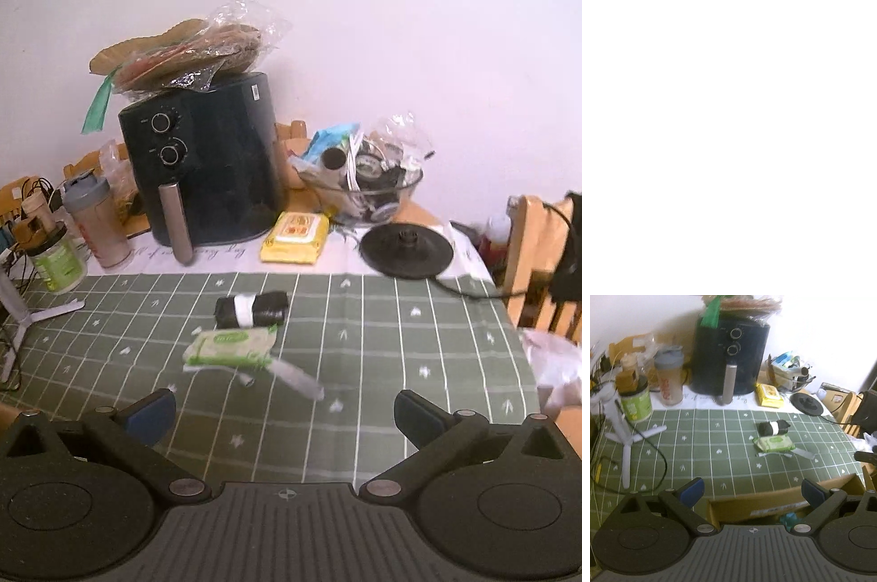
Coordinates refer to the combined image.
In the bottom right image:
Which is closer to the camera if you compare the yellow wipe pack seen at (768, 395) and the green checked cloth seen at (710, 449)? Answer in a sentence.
Of the yellow wipe pack seen at (768, 395) and the green checked cloth seen at (710, 449), nearest the camera position is the green checked cloth.
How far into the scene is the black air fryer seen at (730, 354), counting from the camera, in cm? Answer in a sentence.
Relative to the camera, the black air fryer seen at (730, 354) sits at a depth of 43.7 cm.
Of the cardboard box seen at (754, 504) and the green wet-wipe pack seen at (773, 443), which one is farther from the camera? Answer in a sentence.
Comparing how far the green wet-wipe pack seen at (773, 443) and the cardboard box seen at (754, 504) are from the camera, the farther is the green wet-wipe pack.
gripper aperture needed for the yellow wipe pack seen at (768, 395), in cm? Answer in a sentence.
Edge to edge, the yellow wipe pack seen at (768, 395) spans 9.9 cm.
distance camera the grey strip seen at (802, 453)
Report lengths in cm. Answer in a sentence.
The grey strip seen at (802, 453) lies at roughly 49.0 cm from the camera.
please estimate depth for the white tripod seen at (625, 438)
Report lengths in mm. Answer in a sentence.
The white tripod seen at (625, 438) sits 317 mm from the camera.
